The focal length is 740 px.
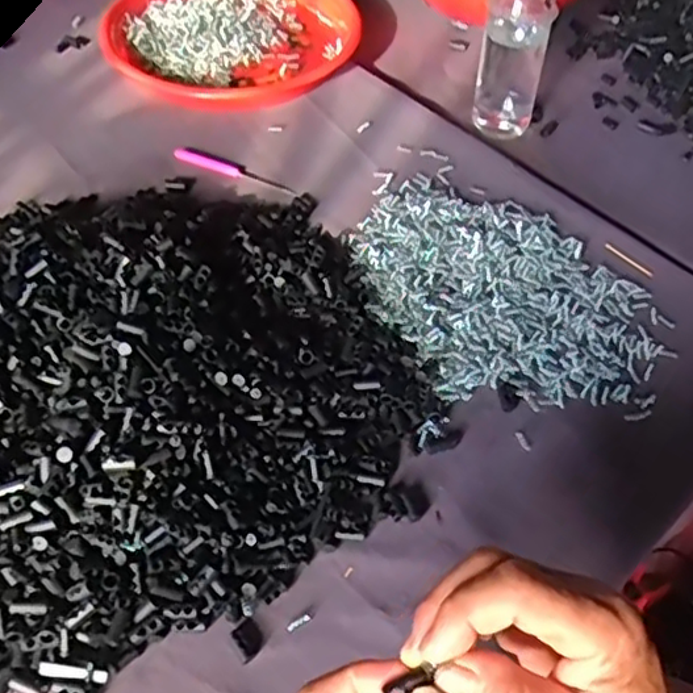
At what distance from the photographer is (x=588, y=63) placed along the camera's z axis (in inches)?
31.78

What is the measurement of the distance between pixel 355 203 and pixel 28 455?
12.98 inches

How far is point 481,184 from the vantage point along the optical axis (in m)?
0.647

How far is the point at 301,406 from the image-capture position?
46.8cm

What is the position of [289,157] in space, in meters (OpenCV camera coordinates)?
(-0.050, -0.168, 0.662)

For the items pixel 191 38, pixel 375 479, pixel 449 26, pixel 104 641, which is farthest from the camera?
pixel 449 26

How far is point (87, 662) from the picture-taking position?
39.0cm

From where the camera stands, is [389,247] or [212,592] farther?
[389,247]

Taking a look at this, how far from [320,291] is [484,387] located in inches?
5.44

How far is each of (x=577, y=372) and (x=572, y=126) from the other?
328mm

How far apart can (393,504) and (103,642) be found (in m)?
0.179

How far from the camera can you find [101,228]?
536 millimetres

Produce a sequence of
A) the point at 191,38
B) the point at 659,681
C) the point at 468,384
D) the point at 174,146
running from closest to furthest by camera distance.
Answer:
the point at 659,681 → the point at 468,384 → the point at 174,146 → the point at 191,38

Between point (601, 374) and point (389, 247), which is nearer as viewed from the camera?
point (601, 374)

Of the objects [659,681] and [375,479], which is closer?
[659,681]

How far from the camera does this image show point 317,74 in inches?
29.28

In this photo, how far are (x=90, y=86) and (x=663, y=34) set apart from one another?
59.1 cm

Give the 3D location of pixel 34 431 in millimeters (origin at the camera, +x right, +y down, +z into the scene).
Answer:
(-191, 53, 461)

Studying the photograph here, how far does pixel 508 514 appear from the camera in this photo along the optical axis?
454 mm

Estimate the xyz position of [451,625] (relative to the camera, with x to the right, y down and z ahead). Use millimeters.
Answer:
(38, 101, 261)

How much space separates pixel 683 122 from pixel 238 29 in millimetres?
462

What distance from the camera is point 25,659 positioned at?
0.390 meters

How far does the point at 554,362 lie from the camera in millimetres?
526
